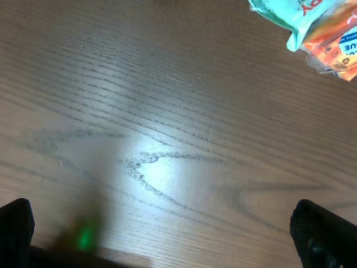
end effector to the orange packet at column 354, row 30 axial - 12.4 centimetres
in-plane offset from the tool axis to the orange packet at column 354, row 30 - right 13.5 centimetres, up 4.6 centimetres
